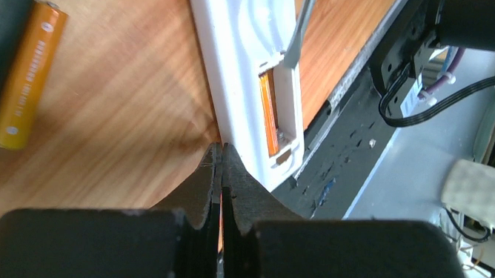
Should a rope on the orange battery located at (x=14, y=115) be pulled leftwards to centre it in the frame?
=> no
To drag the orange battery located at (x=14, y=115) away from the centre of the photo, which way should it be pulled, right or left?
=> left
